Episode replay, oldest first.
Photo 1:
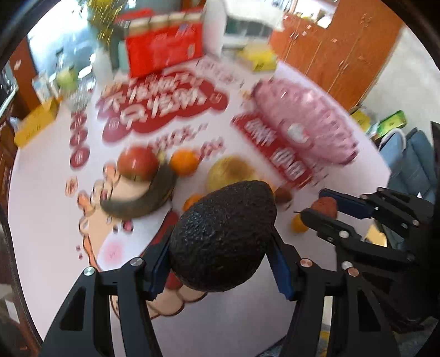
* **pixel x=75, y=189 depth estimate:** 23.1 centimeters.
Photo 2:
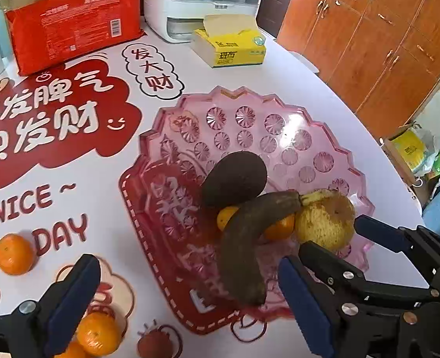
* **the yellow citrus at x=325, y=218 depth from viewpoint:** 21.1 centimeters.
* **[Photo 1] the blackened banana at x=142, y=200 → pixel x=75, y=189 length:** 16.0 centimeters.
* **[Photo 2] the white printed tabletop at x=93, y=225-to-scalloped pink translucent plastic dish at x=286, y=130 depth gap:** 9.2 centimeters.
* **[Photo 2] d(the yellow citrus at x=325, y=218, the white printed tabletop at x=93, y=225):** 23.7 centimeters.
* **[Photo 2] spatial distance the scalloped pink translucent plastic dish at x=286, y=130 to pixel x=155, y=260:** 23.6 centimeters.
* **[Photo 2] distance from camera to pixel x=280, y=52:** 57.7 centimeters.
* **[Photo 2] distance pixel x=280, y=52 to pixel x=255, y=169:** 47.6 centimeters.
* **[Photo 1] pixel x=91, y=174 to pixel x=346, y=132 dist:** 57.2 centimeters.
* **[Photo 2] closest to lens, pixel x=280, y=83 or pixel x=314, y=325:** Pixel x=314, y=325.
